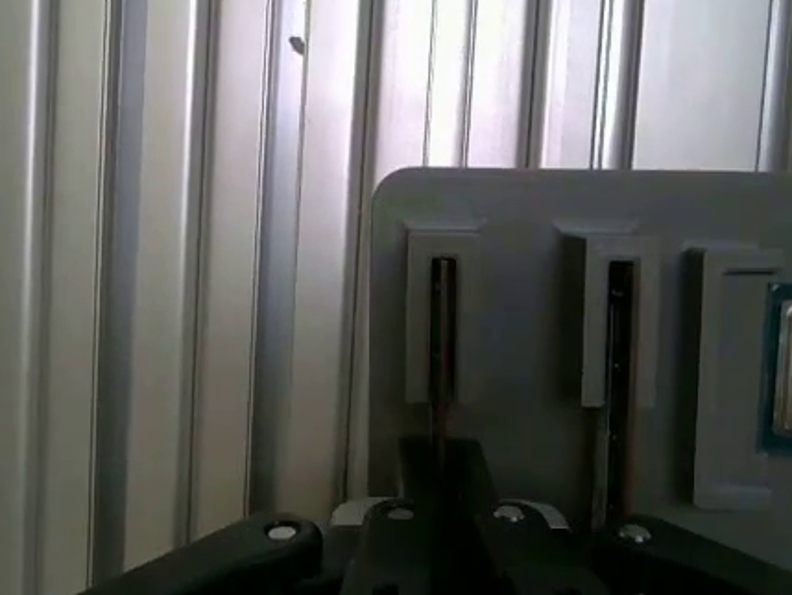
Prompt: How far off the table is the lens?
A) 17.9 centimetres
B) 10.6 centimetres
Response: A

